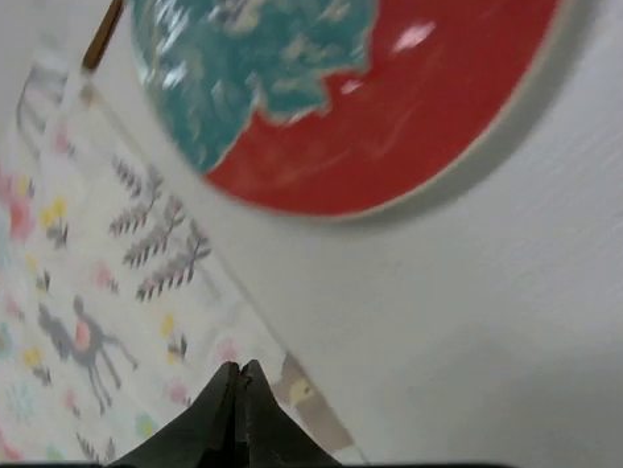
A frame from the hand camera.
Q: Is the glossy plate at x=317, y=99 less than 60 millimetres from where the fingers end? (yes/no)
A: no
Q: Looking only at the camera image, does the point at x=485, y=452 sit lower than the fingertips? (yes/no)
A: yes
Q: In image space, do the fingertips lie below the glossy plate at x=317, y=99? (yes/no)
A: yes
